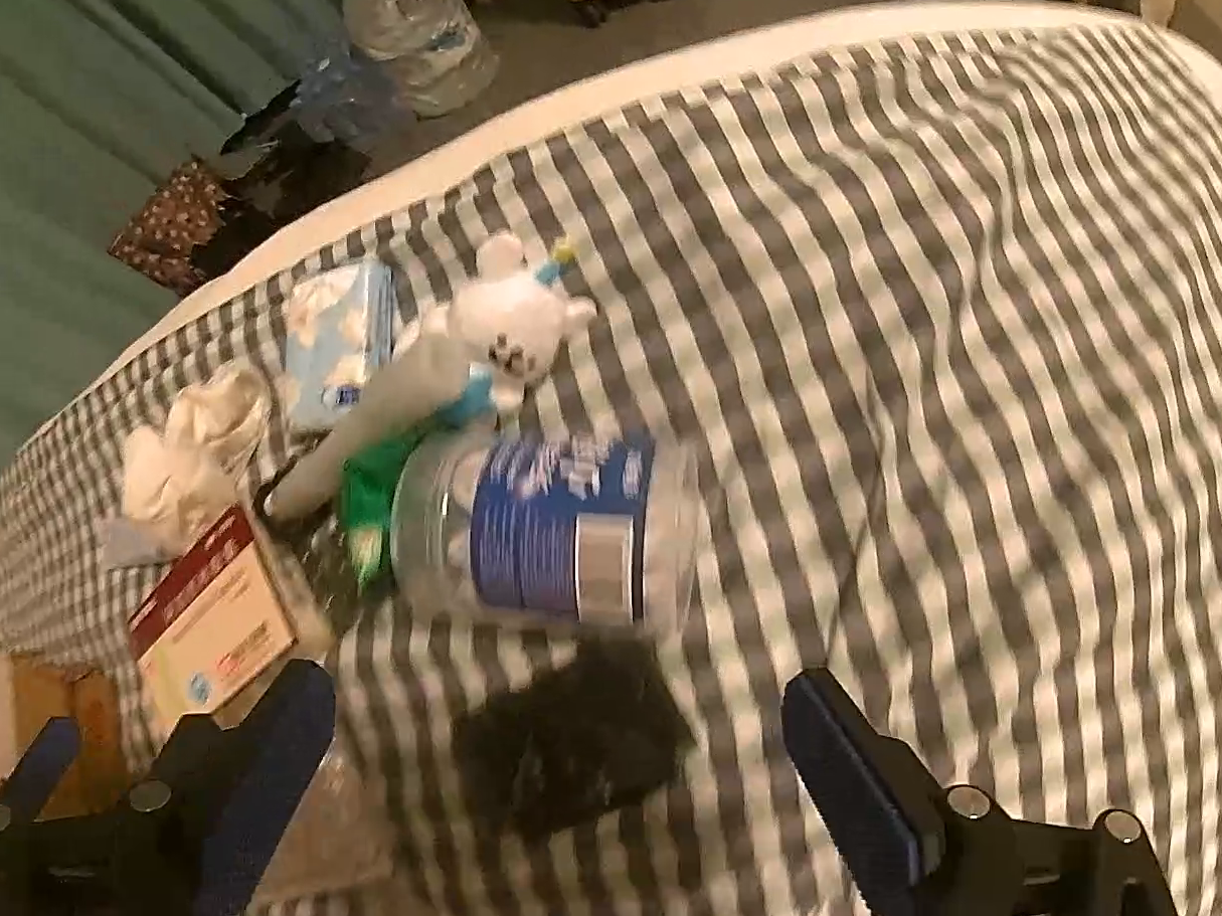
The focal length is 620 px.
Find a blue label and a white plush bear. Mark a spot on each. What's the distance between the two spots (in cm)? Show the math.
Blue label: at (558, 511), depth ~ 16.4 cm
White plush bear: at (508, 316), depth ~ 19.6 cm
Offset in the image plane ~ 6.5 cm
Depth offset = 19.6 - 16.4 = 3.2 cm
Distance = sqrt(offset in the image plane**2 + depth offset**2) = sqrt(6.5**2 + 3.2**2) = 7.2 cm
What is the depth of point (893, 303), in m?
0.18
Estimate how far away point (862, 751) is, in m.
0.08
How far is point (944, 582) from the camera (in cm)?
16.7
